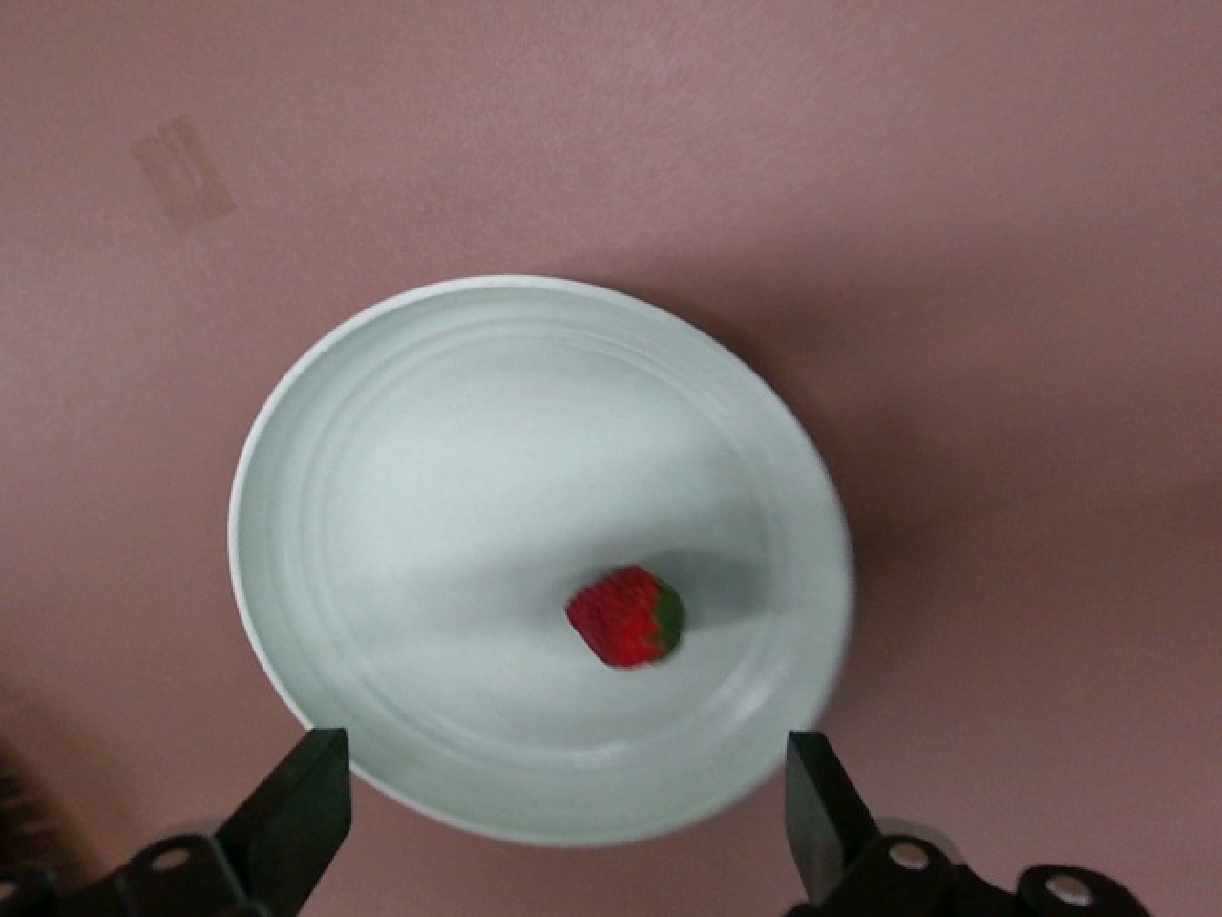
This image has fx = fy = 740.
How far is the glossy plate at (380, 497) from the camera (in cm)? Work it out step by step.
Actual size ~ 19.5 cm
Opposite edges: (317, 344), (767, 778)
Size in the image = sqrt((767 - 317)**2 + (778 - 344)**2) = 625 px
Depth = focal length * actual size / size in the image = 740 * 19.5 / 625 = 23.1 cm
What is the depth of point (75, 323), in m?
0.245
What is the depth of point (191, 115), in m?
0.219
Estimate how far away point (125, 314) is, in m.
0.242
